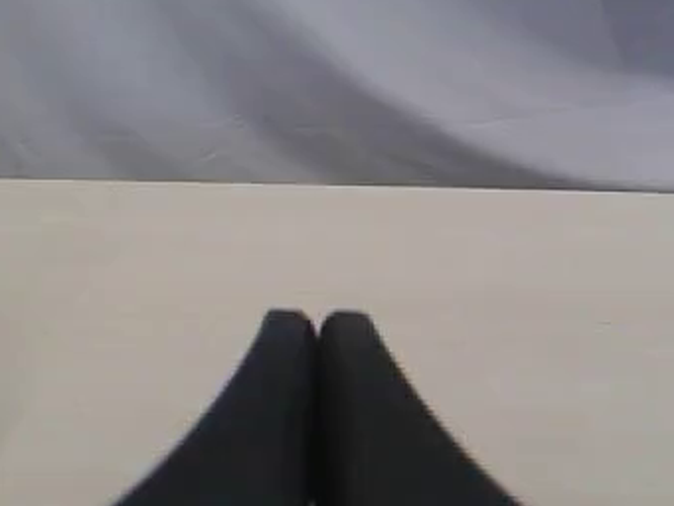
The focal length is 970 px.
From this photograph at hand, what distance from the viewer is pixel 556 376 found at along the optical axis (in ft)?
1.690

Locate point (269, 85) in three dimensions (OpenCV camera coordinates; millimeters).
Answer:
(-80, -199, 1148)

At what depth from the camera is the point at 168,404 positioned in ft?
1.572

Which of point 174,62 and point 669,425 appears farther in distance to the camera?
point 174,62

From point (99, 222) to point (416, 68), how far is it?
22.76 inches

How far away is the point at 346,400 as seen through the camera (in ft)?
0.313

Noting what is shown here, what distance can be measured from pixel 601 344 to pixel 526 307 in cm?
4.9

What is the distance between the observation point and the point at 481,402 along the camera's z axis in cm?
49.3

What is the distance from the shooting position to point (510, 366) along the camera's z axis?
1.708 ft

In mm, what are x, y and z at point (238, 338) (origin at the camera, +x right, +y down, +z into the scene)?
(-53, 46, 532)

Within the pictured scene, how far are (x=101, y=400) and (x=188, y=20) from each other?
710 mm

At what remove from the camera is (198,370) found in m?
0.504

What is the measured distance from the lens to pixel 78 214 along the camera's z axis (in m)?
0.658

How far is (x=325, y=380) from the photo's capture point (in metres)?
0.100

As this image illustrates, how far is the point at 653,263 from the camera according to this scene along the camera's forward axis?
61.8 centimetres

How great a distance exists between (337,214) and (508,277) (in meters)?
0.130

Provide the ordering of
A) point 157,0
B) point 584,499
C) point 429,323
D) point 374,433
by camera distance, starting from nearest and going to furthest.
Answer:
point 374,433, point 584,499, point 429,323, point 157,0

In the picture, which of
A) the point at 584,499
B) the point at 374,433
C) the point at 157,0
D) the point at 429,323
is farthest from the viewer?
the point at 157,0

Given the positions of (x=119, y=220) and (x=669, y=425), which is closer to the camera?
(x=669, y=425)

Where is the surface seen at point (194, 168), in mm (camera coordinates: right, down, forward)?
(-180, -105, 1219)

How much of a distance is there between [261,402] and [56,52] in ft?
3.667

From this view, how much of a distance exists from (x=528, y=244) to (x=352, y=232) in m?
0.113

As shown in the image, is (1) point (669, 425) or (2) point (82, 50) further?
(2) point (82, 50)
